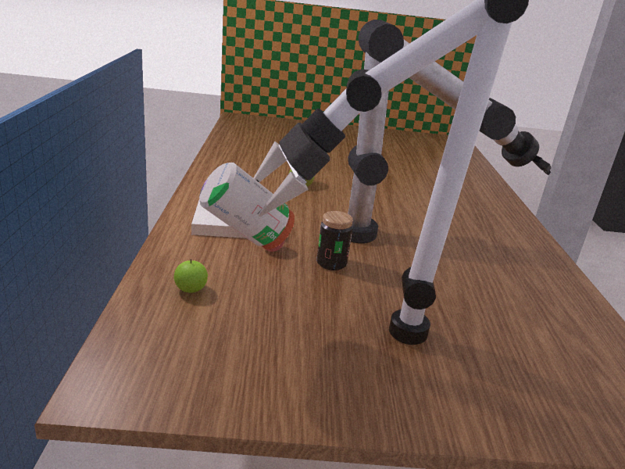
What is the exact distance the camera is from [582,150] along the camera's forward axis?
2.473 m

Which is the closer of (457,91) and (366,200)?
(457,91)

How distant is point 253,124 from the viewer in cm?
215.0

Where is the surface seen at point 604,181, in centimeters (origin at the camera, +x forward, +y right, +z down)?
(254.1, 135.3, -24.4)

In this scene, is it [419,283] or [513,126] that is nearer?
[419,283]

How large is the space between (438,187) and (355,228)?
1.512ft

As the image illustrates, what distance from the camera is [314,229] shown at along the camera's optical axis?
1.376m

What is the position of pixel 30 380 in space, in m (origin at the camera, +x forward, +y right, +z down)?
(1.463, -0.754, 0.389)

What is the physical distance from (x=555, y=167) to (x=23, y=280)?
225.3cm

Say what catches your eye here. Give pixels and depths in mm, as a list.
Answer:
- jar [244,206]: 879 mm

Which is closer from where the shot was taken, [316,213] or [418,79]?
[418,79]

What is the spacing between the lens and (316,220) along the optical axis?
1.422 meters

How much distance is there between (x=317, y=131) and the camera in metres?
0.861

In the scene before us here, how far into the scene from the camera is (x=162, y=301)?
103.5cm

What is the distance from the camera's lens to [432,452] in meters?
0.777

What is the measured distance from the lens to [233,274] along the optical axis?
114.5cm

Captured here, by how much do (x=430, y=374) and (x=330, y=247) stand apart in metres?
0.360

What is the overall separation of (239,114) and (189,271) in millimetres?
1350
